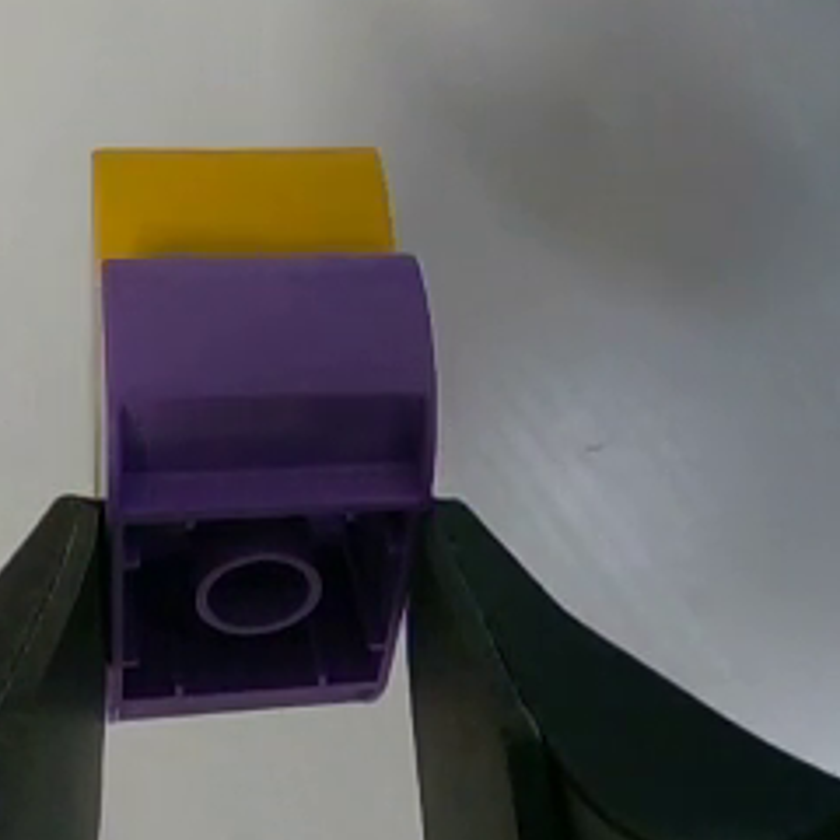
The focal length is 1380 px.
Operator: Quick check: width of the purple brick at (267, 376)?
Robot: about 3.1 cm
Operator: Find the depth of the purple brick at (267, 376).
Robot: about 12.9 cm
